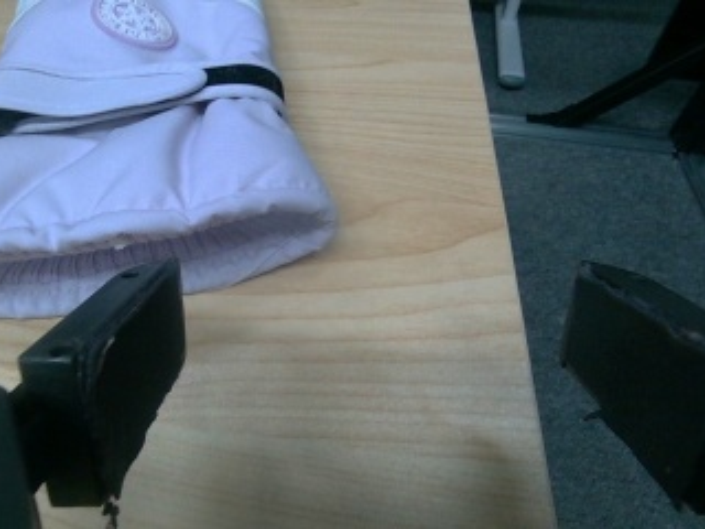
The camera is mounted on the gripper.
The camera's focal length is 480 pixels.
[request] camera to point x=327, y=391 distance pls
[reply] roughly 12.2 centimeters
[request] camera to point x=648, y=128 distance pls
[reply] roughly 129.5 centimeters
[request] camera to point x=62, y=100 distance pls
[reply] roughly 14.1 centimeters
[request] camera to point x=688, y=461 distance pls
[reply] roughly 6.8 centimeters
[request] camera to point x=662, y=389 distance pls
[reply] roughly 7.3 centimeters
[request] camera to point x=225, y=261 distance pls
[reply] roughly 13.8 centimeters
